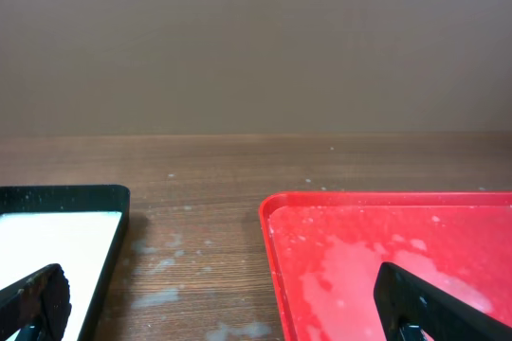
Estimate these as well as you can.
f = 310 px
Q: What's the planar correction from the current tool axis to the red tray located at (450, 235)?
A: Right by 272 mm, down by 156 mm
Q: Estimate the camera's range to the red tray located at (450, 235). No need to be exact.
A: 363 mm
